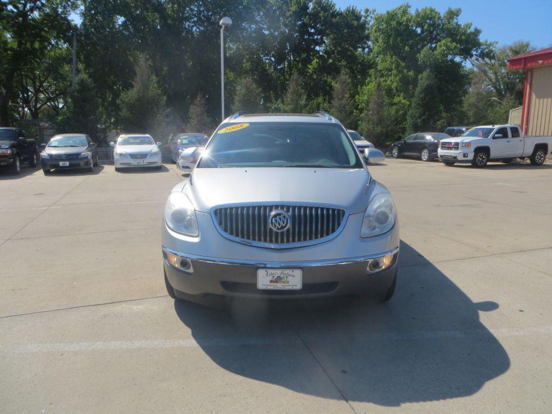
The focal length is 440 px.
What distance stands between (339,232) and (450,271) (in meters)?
2.47

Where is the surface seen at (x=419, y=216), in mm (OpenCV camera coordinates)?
(2727, 172, 8430)

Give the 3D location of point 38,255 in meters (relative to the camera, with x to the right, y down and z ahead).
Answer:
(-3.16, 0.64, 5.90)

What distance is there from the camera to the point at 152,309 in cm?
416

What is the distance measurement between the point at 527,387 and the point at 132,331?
2.98 m

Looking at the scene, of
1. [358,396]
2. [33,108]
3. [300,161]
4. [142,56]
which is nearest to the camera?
[358,396]

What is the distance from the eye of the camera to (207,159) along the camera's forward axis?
188 inches

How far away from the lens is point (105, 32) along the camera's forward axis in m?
34.2

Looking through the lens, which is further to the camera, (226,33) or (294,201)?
(226,33)

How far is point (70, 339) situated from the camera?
357 cm

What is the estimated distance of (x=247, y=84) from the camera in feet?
95.2

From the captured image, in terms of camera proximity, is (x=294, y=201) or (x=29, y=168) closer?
(x=294, y=201)

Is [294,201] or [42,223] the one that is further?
[42,223]

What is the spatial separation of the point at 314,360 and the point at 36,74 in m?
42.8

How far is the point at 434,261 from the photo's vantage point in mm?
5609

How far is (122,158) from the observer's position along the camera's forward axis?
1714 cm

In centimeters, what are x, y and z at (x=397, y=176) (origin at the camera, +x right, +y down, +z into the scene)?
(430, -108, 1570)

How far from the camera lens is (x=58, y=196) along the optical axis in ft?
36.8

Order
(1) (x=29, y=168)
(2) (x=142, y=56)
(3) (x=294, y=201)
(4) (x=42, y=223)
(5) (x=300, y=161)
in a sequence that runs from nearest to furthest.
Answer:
(3) (x=294, y=201)
(5) (x=300, y=161)
(4) (x=42, y=223)
(1) (x=29, y=168)
(2) (x=142, y=56)

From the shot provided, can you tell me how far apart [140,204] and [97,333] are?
6495 mm

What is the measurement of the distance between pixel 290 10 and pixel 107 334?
40599 millimetres

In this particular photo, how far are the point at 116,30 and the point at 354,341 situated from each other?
36.9m

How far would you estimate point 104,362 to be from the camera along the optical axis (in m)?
3.24
